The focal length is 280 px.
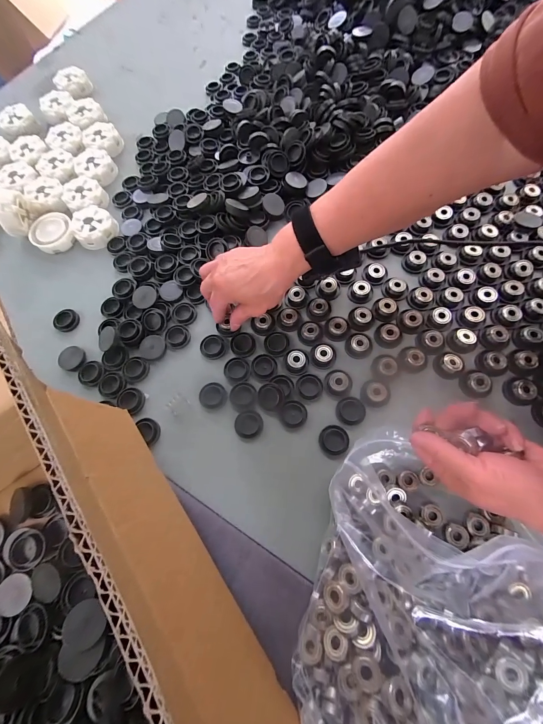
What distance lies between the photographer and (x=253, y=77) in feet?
1.69

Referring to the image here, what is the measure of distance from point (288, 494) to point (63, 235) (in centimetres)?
48.6

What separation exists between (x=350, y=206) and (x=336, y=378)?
0.577ft

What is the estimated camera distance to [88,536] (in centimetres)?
8.9

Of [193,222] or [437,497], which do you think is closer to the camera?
[437,497]

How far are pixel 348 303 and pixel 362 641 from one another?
0.34 m

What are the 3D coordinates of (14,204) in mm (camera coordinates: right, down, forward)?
(-369, -227, 409)

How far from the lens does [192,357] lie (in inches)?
14.52

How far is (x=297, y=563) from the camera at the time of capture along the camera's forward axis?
28.7 centimetres

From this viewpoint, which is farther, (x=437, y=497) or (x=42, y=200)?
(x=42, y=200)

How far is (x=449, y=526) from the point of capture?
283 millimetres

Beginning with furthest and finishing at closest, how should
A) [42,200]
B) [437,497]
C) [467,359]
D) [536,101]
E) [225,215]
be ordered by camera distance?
1. [42,200]
2. [225,215]
3. [467,359]
4. [437,497]
5. [536,101]

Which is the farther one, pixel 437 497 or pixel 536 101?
pixel 437 497

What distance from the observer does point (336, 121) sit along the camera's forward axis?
0.42 m

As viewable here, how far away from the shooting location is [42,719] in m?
0.22

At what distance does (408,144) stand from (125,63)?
0.72 metres

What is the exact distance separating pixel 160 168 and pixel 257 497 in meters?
0.52

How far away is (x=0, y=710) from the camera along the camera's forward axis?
0.721 ft

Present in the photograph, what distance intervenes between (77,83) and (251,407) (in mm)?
734

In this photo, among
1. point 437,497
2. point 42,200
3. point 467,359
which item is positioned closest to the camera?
point 437,497

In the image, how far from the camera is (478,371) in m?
0.33

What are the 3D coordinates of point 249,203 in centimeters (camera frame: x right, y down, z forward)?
(-3.2, -22.9, 41.2)

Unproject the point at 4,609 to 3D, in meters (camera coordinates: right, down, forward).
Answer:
(-0.238, 0.220, 0.254)
